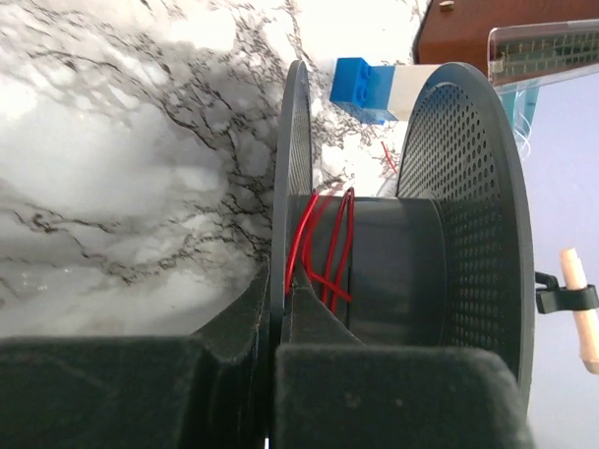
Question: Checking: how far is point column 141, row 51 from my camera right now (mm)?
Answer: 155 mm, roughly.

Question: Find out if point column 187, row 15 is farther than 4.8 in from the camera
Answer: Yes

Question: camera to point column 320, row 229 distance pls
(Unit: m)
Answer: 0.166 m, roughly.

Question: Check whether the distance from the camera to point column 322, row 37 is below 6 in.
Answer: No

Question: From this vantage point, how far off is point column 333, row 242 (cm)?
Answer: Around 16.2 cm.

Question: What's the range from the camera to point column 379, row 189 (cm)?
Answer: Looks like 39.3 cm.

